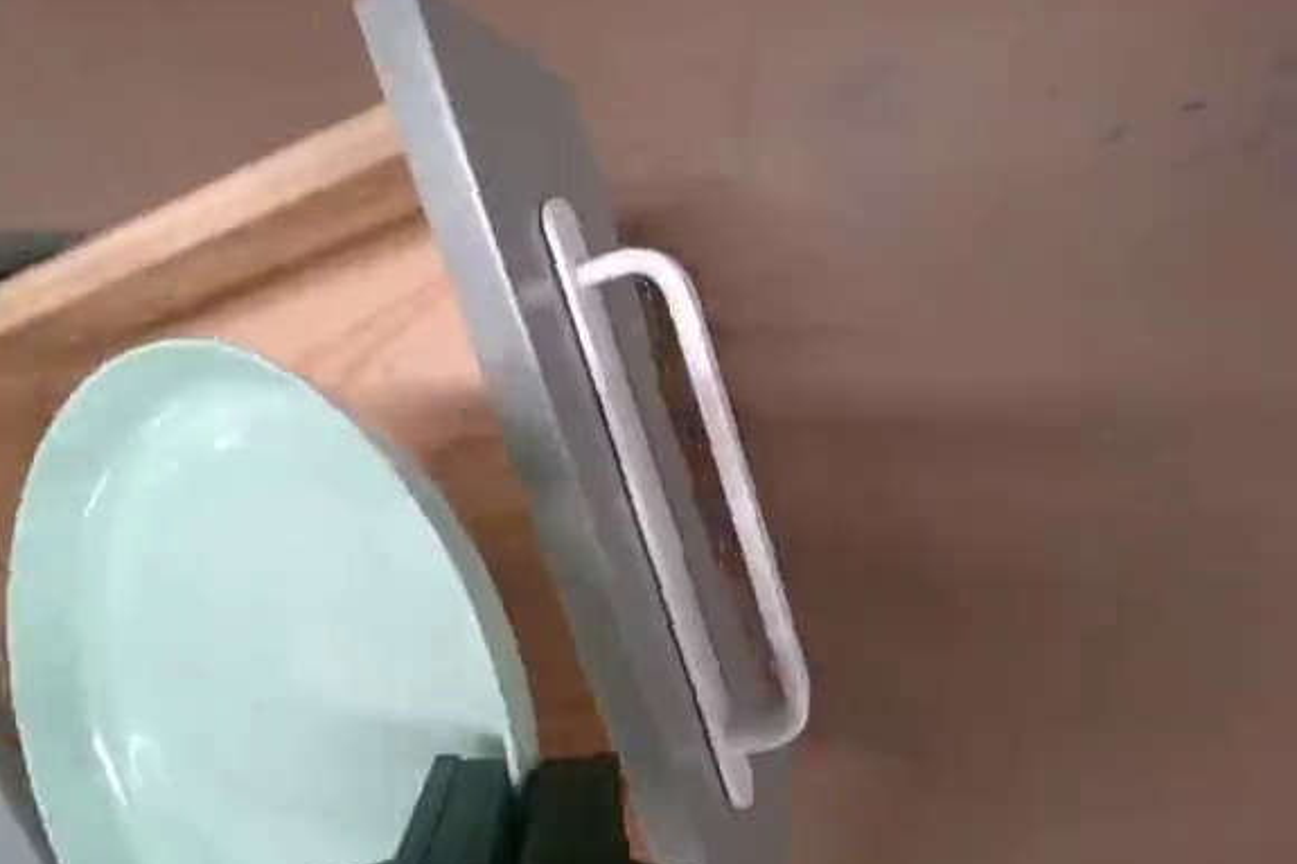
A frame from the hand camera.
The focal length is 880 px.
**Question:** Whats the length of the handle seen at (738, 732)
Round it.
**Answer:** 7 inches

